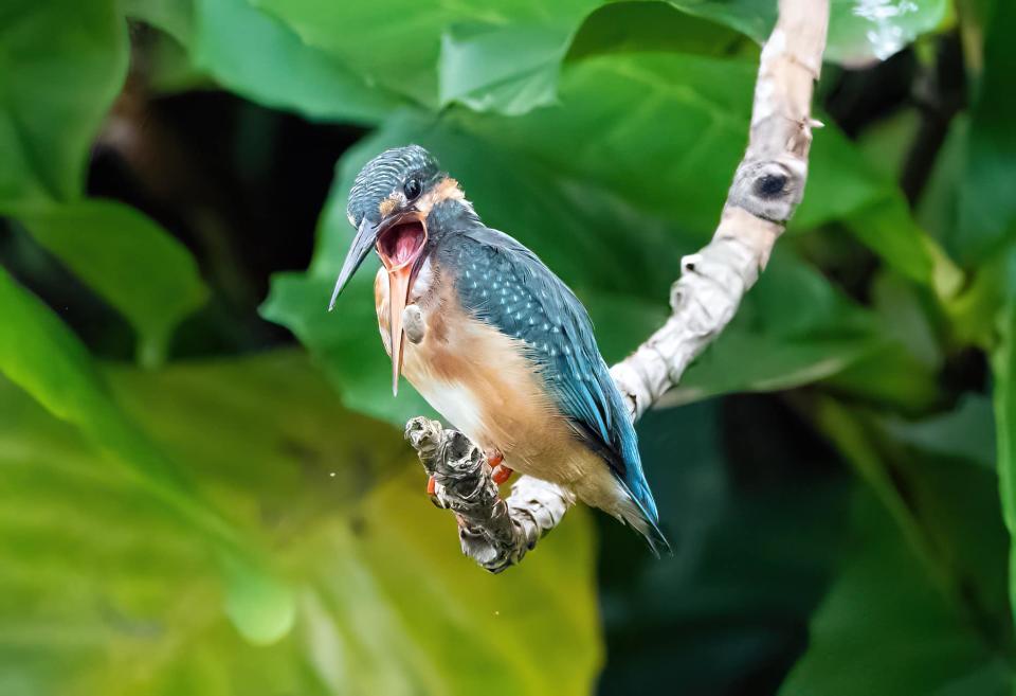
The common kingfisher is approximately 5.3 cm in width.
